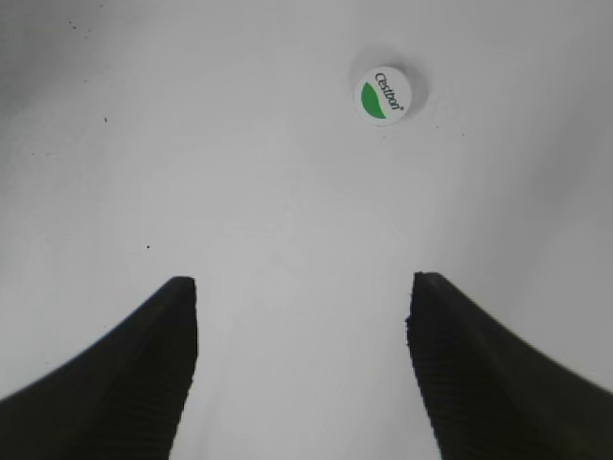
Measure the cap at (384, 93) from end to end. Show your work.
Physical span ≈ 3.0 cm
Edge pixels: (365, 74), (406, 114)
Span in the image = √((406 - 365)² + (114 - 74)²) = 57 px
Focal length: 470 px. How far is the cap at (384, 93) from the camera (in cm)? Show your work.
Depth = focal length · physical span / span in the image = 470 · 3.0 / 57 = 24.7 cm
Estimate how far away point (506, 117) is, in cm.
24.6
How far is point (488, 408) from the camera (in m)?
0.076
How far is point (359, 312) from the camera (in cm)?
28.2
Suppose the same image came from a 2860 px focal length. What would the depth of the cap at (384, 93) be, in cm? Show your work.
Depth = focal length · physical span / span in the image = 2860 · 3.0 / 57 = 150.5 cm
